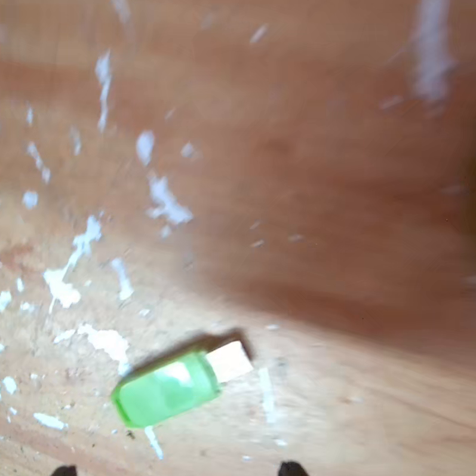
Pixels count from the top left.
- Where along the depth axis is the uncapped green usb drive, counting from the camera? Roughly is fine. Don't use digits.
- fifteen centimetres
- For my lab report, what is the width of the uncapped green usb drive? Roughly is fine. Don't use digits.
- two centimetres
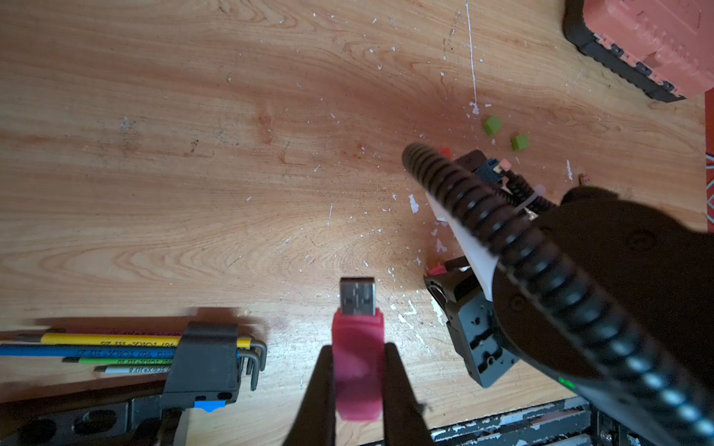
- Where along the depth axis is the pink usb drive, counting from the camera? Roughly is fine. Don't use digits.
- nine centimetres
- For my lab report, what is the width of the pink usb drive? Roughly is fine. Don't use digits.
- two centimetres
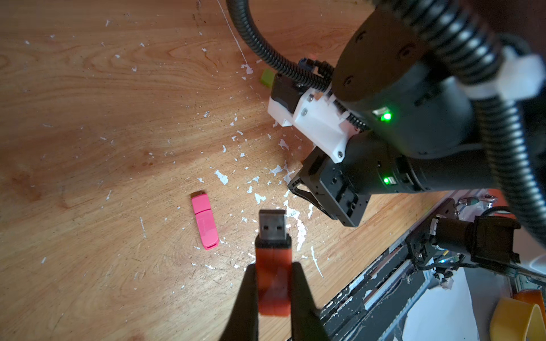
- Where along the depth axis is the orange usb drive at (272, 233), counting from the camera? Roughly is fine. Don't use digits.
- eight centimetres
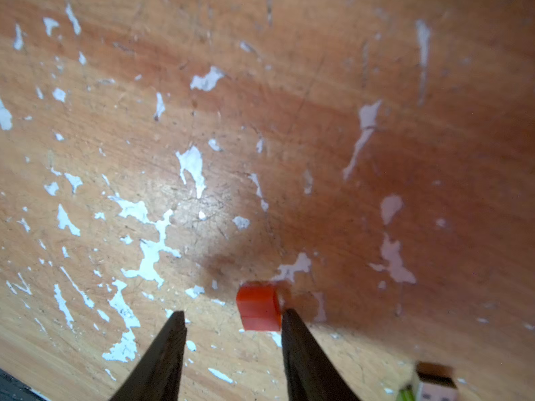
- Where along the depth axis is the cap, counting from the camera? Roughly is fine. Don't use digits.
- ten centimetres
